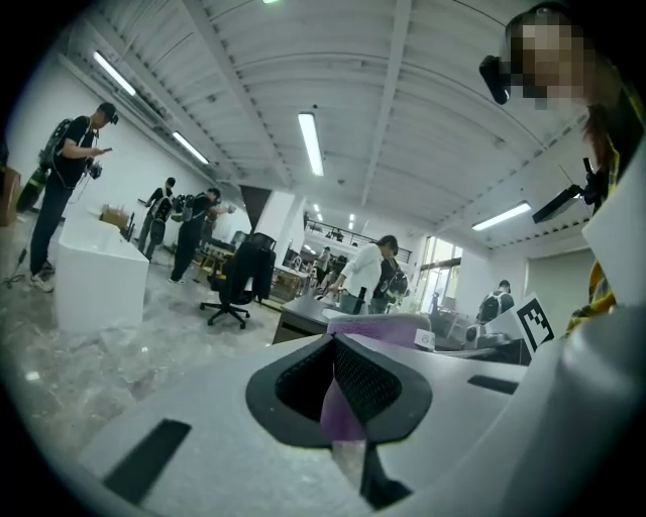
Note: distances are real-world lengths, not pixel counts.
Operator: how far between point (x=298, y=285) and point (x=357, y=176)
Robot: 2478 mm
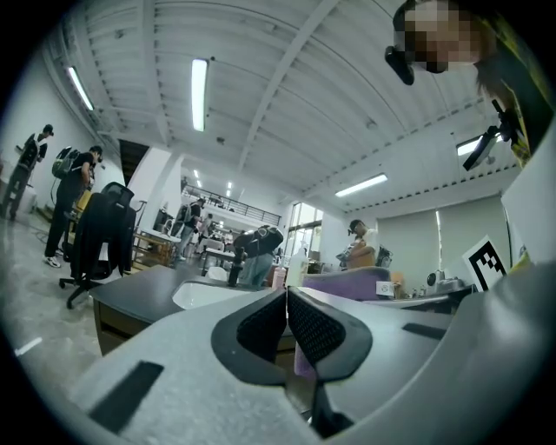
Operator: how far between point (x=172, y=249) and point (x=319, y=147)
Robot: 3307 mm
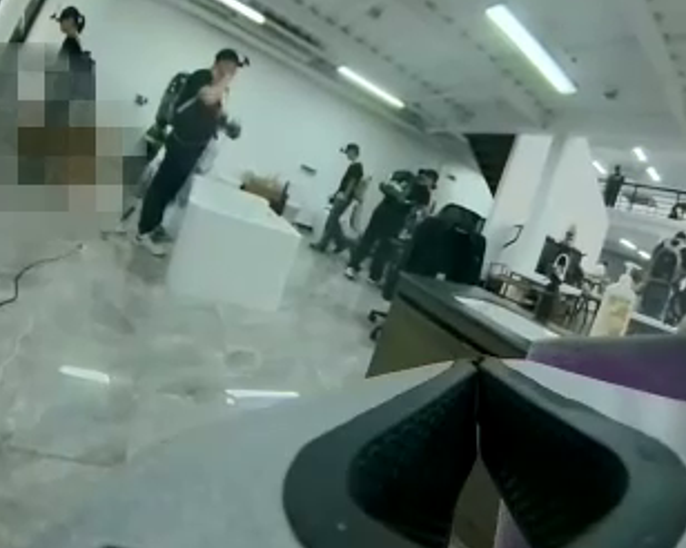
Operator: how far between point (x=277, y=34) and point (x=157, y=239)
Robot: 3294 mm
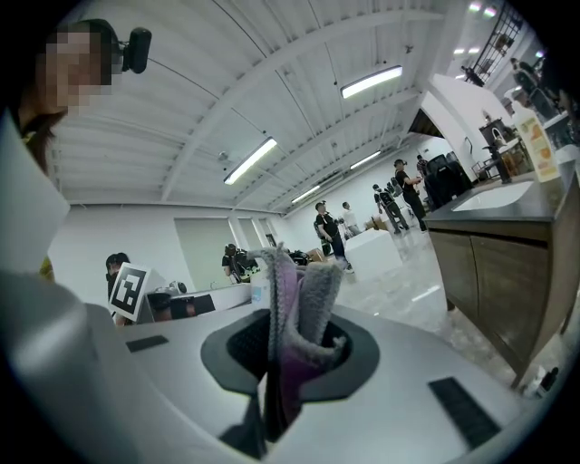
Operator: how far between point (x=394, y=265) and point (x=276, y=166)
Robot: 3034 mm
